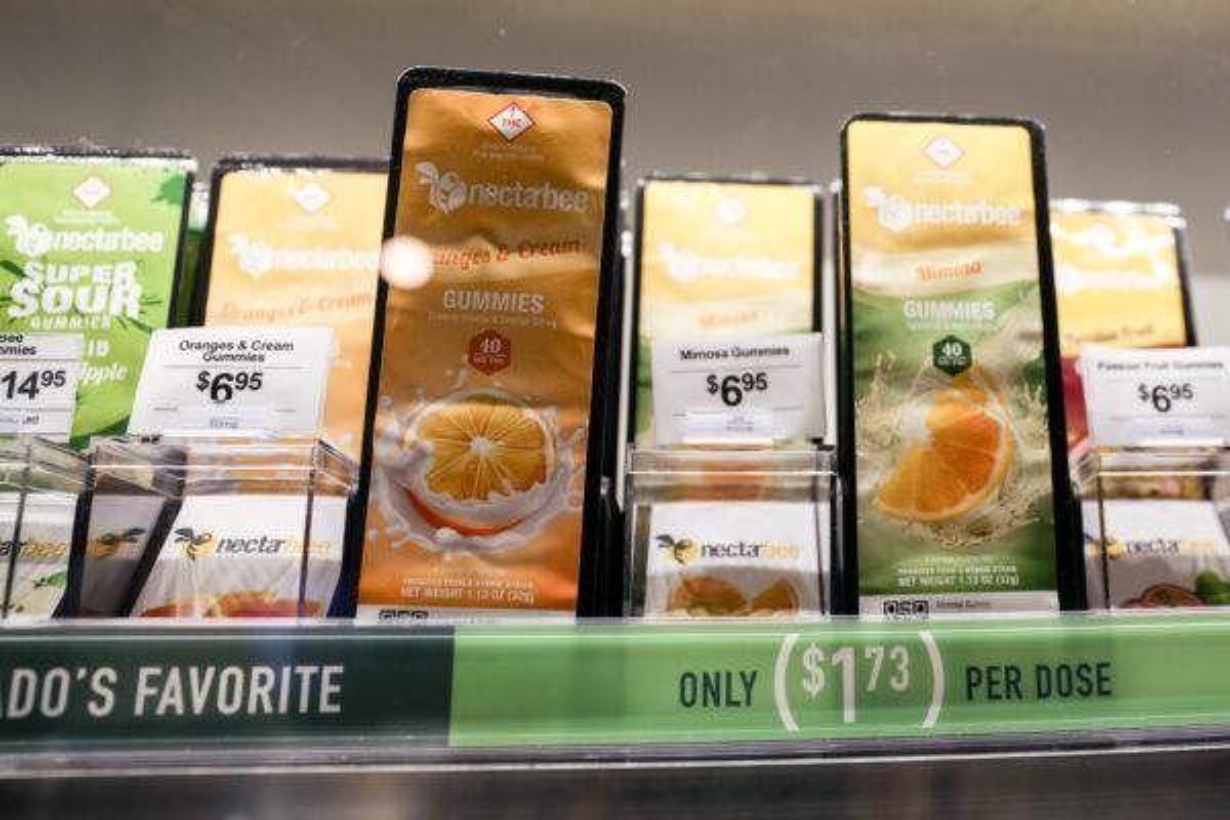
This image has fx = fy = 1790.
- How long would the price sign card at (234,382) be if I held it up to a ruler in centimetres? Just the number.
= 5.9
